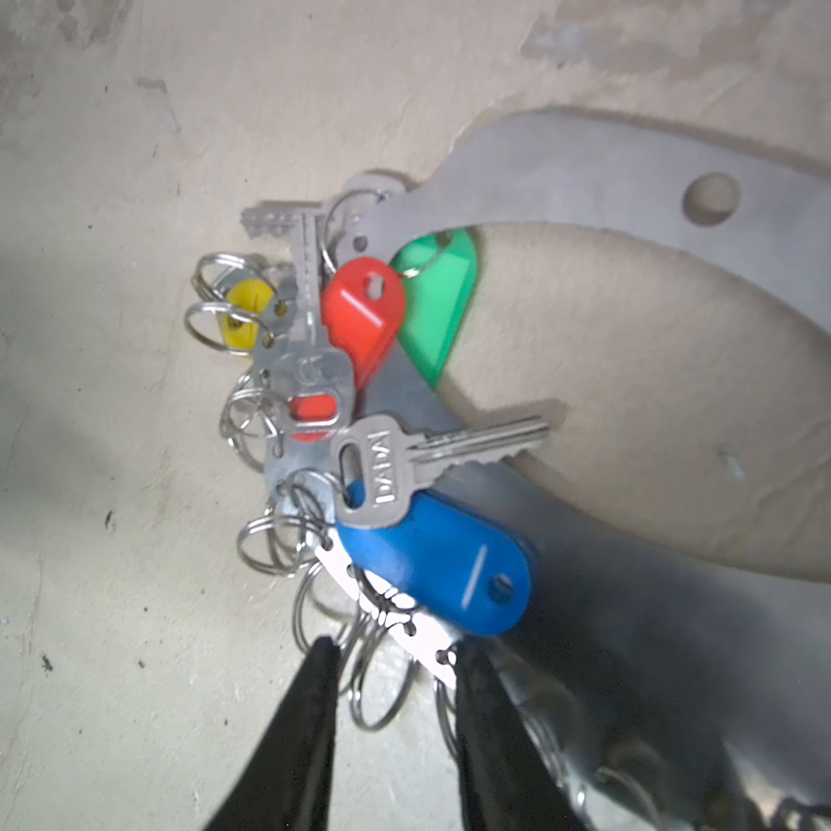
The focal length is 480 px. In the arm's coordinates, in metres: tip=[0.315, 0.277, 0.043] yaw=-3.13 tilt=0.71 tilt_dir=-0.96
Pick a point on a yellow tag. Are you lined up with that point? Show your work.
Yellow tag: pixel (250, 294)
Spot straight below the gripper: (435, 631)
Offset right in the image ≈ -0.054 m
Offset up in the image ≈ 0.086 m
Image right, in the arm's axes = (cos(yaw), sin(yaw)) = (cos(-3.13), sin(-3.13)) = (-1.000, -0.012)
Image up, in the arm's axes = (-sin(yaw), cos(yaw)) = (0.012, -1.000)
Move = offset right × image right + offset up × image up = -0.054 × (-1.000, -0.012) + 0.086 × (0.012, -1.000) = (0.055, -0.085) m
New position = tip + move = (0.315, 0.277) + (0.055, -0.085) = (0.370, 0.192) m
Distance to move = √(0.055² + (-0.085)²) = 0.101 m
Lined up (within 0.02 m)? 0.101 ≥ 0.02, so no
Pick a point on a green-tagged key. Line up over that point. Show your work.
Green-tagged key: pixel (437, 262)
Spot straight below the gripper: (435, 631)
Offset right in the image ≈ 0.005 m
Offset up in the image ≈ 0.085 m
Image right, in the arm's axes = (cos(yaw), sin(yaw)) = (cos(-3.13), sin(-3.13)) = (-1.000, -0.012)
Image up, in the arm's axes = (-sin(yaw), cos(yaw)) = (0.012, -1.000)
Move = offset right × image right + offset up × image up = 0.005 × (-1.000, -0.012) + 0.085 × (0.012, -1.000) = (-0.004, -0.085) m
New position = tip + move = (0.315, 0.277) + (-0.004, -0.085) = (0.311, 0.192) m
Distance to move = √((-0.004)² + (-0.085)²) = 0.085 m
Lined up to begin with (within 0.02 m)? 0.085 ≥ 0.02, so no
